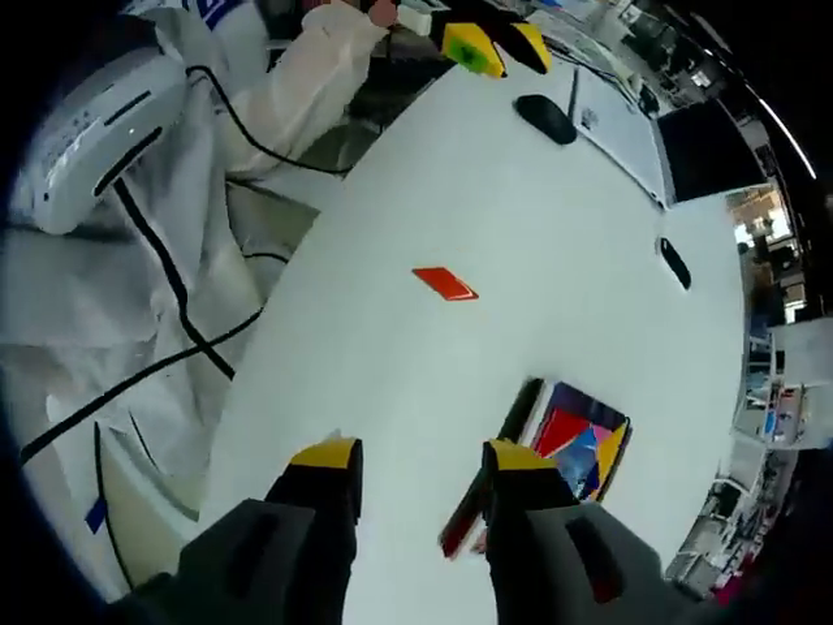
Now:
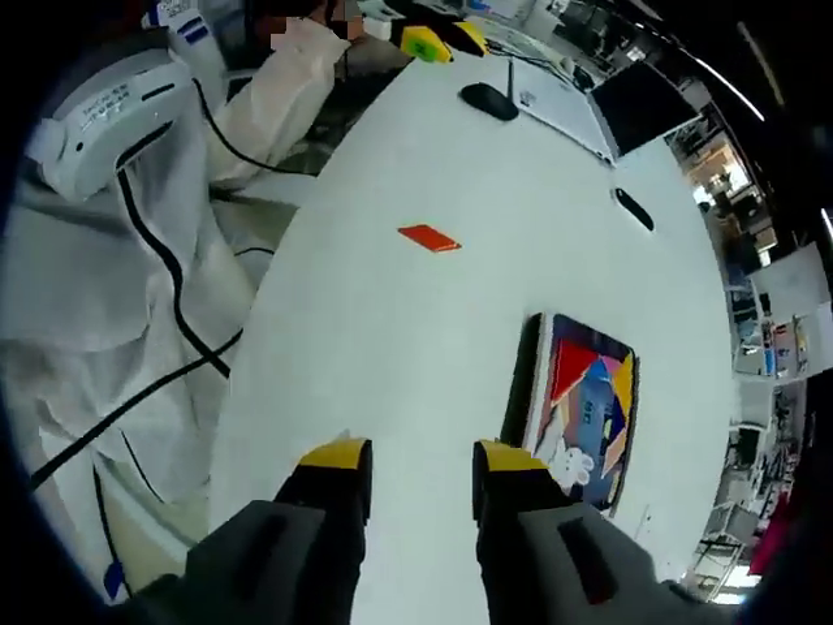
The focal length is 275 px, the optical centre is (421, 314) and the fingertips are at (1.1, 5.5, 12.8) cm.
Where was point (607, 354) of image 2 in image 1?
[599, 424]
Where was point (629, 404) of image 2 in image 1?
[608, 468]
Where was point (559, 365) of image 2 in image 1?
[546, 433]
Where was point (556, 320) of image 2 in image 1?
[556, 389]
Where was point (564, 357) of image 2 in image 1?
[553, 425]
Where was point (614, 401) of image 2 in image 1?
[594, 466]
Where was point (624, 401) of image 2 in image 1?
[603, 467]
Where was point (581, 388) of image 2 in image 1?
[562, 455]
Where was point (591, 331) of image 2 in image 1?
[590, 400]
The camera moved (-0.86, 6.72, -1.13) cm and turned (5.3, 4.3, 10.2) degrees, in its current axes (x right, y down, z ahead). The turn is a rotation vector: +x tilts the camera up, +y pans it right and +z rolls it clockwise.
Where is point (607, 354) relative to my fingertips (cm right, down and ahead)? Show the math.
Same point in image 1: (599, 424)
Lens distortion: too large to triangulate
Depth ~ 25.5 cm
Right of the camera ~ 20.8 cm
Down from the camera ~ 4.5 cm
From the fingertips = (right, down, depth) - fingertips = (20.8, 4.5, 25.5) - (1.1, 5.5, 12.8) = (19.7, -1.0, 12.7) cm
Between the fingers? no
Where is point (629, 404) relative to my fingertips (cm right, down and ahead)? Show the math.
Same point in image 1: (608, 468)
Lens distortion: too large to triangulate
Depth ~ 24.6 cm
Right of the camera ~ 24.9 cm
Down from the camera ~ 10.7 cm
From the fingertips = (right, down, depth) - fingertips = (24.9, 10.7, 24.6) - (1.1, 5.5, 12.8) = (23.8, 5.2, 11.8) cm
Between the fingers? no
